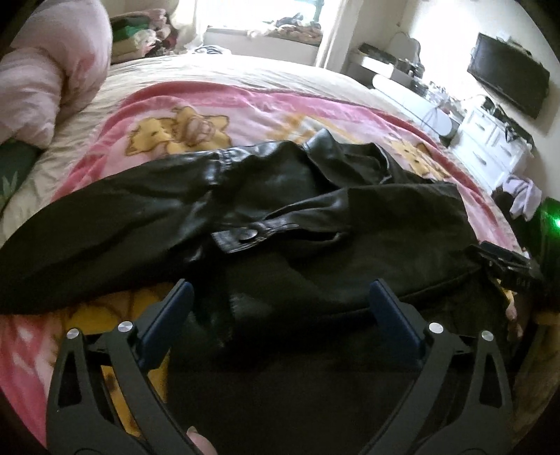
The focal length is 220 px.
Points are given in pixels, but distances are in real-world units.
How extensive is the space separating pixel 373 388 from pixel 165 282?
0.189 meters

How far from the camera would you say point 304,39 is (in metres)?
1.909

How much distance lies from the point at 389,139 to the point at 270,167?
1.362 ft

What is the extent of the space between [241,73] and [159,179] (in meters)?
0.788

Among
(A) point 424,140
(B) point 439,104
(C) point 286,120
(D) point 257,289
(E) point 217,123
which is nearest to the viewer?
(D) point 257,289

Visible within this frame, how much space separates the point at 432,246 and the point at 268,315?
8.88 inches

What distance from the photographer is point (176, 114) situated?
366 mm

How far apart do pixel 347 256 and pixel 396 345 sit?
127 mm

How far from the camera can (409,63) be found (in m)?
1.548

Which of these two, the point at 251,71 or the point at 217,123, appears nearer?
the point at 217,123

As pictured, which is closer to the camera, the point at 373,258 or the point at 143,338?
the point at 143,338

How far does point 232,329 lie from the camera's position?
130mm

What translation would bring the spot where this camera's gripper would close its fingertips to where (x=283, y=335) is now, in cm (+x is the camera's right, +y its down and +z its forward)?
(0.3, 4.4, 0.8)

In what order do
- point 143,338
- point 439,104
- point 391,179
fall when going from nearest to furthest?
point 143,338, point 391,179, point 439,104

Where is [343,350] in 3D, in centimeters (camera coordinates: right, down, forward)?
(5.0, 9.9, 14.2)

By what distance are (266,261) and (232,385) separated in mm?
93

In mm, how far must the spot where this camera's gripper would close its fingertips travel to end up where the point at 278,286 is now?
19

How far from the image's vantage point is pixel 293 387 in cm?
11.8

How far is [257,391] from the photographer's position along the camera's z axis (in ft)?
0.365

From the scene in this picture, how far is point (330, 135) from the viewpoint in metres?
0.331

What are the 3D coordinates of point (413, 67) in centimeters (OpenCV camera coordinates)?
(146.3, -170.3, 153.6)

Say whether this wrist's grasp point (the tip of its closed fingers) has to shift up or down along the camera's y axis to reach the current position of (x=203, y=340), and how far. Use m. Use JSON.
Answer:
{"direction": "down", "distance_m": 0.046}

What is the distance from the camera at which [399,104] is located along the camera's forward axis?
5.135ft

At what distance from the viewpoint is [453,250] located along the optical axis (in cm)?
22.3

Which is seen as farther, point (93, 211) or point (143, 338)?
point (93, 211)

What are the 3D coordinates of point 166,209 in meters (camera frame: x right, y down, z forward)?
(-0.110, -0.014, 0.190)

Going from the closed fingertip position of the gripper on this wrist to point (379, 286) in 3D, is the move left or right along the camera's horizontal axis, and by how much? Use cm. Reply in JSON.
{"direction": "right", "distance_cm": 5.3}
